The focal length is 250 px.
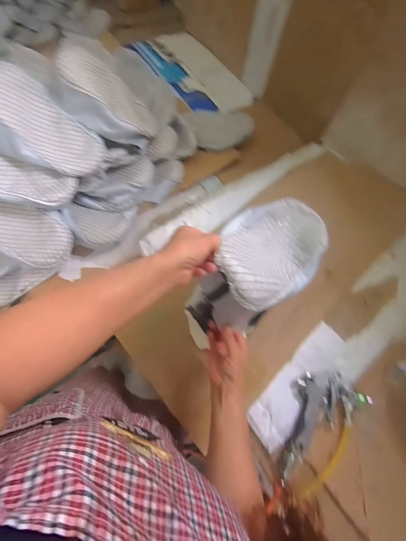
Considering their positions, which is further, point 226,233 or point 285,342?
point 285,342

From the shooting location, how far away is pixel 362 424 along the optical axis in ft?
1.68

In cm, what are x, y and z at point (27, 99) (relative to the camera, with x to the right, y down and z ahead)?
(-45.7, -44.5, 65.8)

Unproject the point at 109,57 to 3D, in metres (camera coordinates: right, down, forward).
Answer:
(-0.327, -0.748, 0.889)

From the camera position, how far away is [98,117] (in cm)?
70.9

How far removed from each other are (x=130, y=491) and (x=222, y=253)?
0.946 feet

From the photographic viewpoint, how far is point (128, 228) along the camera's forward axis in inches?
31.45

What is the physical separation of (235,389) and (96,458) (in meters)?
0.29

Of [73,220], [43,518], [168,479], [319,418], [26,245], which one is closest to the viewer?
[43,518]

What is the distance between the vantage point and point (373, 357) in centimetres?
56.2

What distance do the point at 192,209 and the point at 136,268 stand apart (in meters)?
0.53

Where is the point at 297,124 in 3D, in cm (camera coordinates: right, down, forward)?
(37.9, -58.8, 102.2)

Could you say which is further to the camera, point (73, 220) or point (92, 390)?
point (73, 220)

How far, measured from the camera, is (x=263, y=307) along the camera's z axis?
0.41 m

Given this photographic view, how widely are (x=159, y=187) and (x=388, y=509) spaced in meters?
0.94

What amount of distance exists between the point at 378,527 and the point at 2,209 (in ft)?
3.57

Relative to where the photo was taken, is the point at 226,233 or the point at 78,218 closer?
the point at 226,233

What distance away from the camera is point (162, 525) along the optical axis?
0.18 metres

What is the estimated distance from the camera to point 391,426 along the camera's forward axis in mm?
514

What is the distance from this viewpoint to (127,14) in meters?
1.46

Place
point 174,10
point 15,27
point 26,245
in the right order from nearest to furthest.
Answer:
point 26,245 < point 15,27 < point 174,10

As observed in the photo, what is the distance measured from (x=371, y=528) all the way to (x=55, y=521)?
573 mm

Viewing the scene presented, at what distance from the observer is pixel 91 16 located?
1.32m
